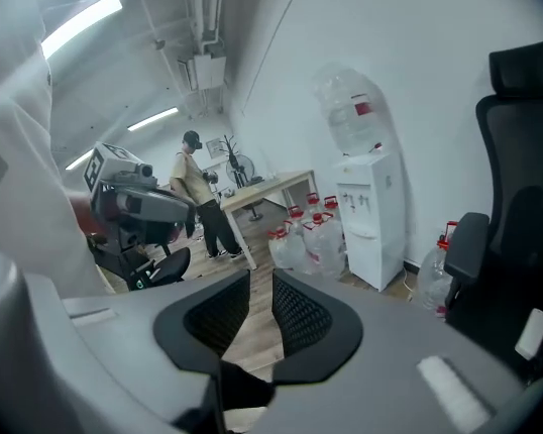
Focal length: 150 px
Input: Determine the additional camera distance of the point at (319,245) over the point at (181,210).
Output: about 3.0 feet
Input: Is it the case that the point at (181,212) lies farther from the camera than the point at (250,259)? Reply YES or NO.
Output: NO
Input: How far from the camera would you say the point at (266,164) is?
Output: about 8.9 feet
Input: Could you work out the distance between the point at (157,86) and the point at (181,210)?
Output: about 13.1 feet
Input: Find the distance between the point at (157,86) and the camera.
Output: about 6.6 feet
